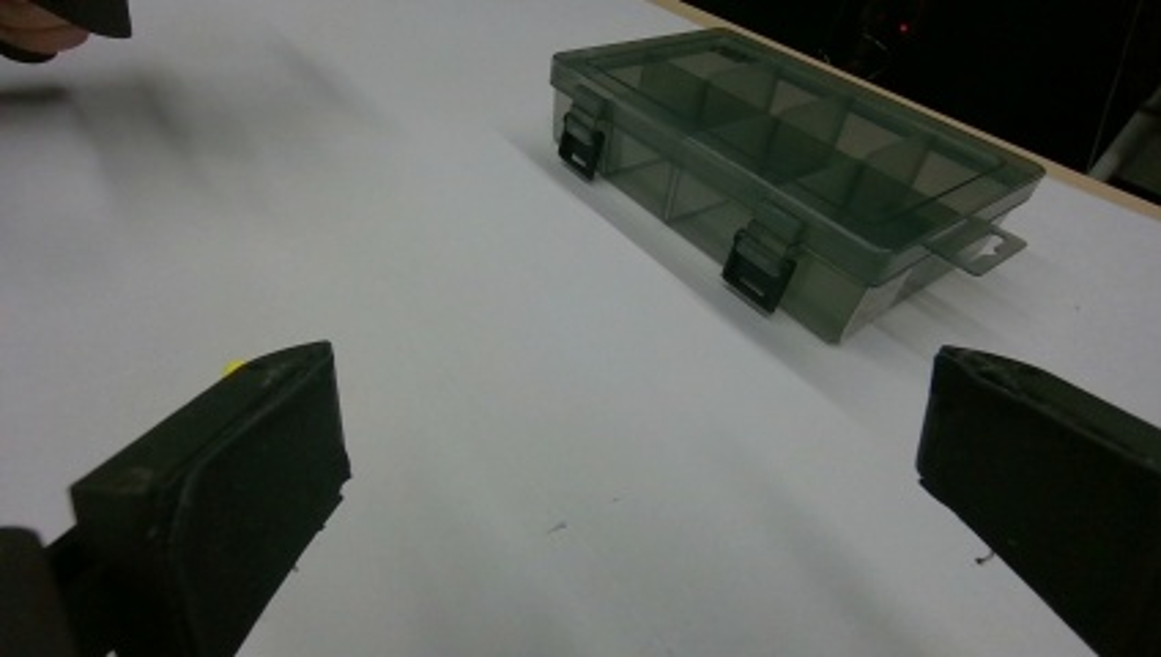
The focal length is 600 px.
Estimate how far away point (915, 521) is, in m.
0.179
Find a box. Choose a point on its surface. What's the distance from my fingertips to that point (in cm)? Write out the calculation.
Where the fingertips would meet: pixel (626, 362), depth ≈ 11.2 cm
Box: pixel (674, 116), depth ≈ 26.3 cm
Forward = object depth − fingertip depth = 26.3 − 11.2 = 15.1 cm
Right of the fingertips ≈ 3.3 cm
Down from the fingertips ≈ -10.0 cm
Distance = √(forward² + right² + down²) = √(15.1² + 3.3² + (-10.0)²) = 18.4 cm
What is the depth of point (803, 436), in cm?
19.9
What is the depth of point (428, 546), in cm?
16.0
